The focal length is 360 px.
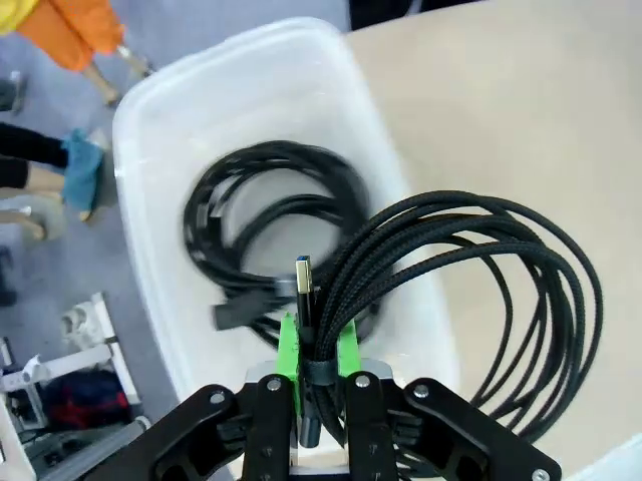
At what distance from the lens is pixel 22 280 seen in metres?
1.452

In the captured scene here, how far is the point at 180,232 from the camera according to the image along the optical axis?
323mm

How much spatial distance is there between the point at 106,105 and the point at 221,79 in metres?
1.496

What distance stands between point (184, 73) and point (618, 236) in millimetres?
486

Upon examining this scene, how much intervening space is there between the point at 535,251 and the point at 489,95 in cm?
29.1

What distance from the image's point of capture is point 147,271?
0.263 meters

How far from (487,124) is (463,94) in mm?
41

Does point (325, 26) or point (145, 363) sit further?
point (145, 363)

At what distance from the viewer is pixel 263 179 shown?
0.367m

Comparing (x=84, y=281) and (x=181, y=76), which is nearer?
(x=181, y=76)

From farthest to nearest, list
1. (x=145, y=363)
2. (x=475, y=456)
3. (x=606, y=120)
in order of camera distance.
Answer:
(x=145, y=363), (x=606, y=120), (x=475, y=456)

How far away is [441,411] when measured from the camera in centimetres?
9.3

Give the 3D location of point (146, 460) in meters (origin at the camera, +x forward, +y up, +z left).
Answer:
(0.074, -0.054, 0.044)

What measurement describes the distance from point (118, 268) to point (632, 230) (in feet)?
5.248

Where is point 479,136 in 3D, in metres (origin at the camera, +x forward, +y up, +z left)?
(0.346, 0.118, -0.170)

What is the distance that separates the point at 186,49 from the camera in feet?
4.497

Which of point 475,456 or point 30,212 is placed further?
point 30,212

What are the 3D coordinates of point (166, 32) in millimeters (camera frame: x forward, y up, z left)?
(1392, 1013, 718)

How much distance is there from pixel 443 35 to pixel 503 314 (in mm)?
317

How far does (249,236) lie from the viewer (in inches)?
12.99

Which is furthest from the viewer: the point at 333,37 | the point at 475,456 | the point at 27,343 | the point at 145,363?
the point at 27,343

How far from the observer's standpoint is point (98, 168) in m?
1.391

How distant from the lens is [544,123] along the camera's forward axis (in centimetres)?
33.6
